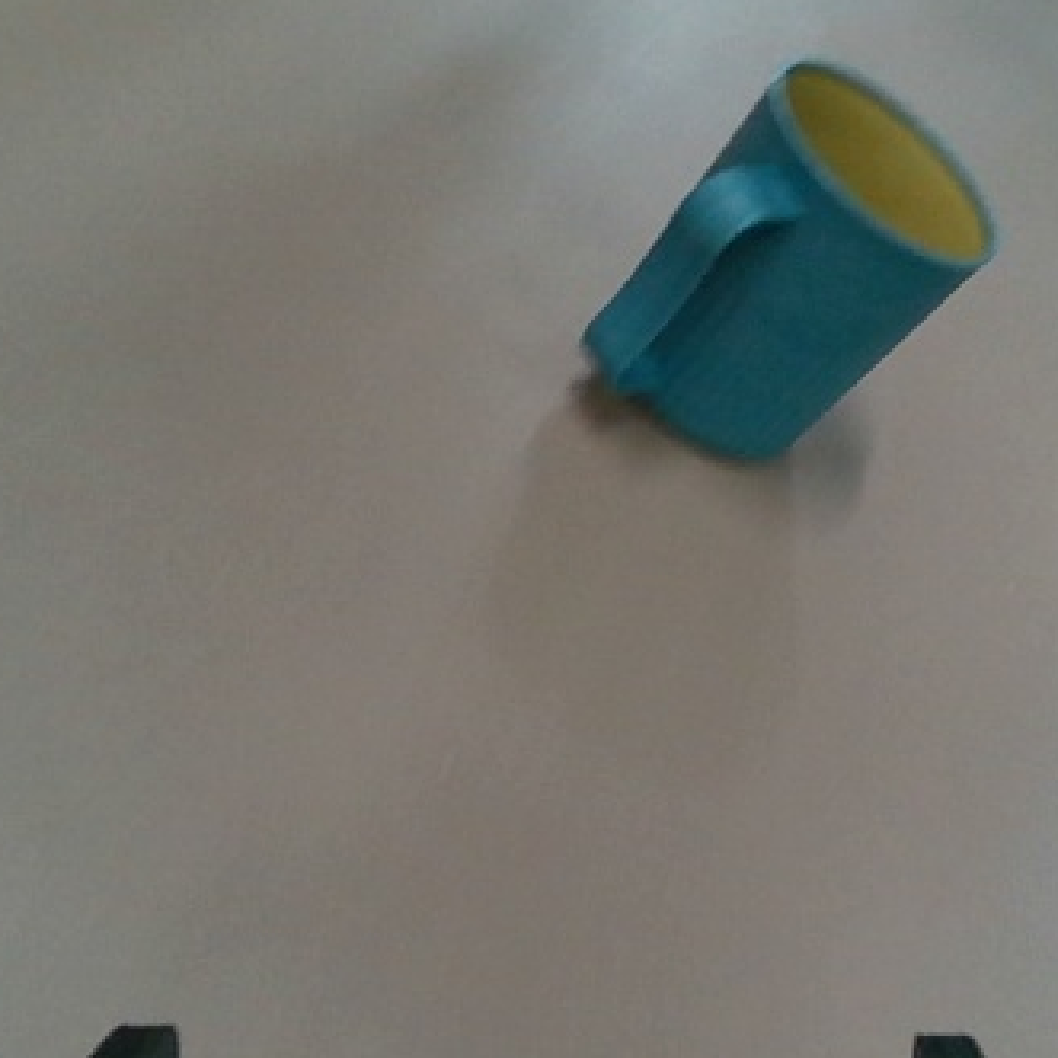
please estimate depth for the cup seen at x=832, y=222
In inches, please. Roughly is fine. 13
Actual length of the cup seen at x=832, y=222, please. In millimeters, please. 115
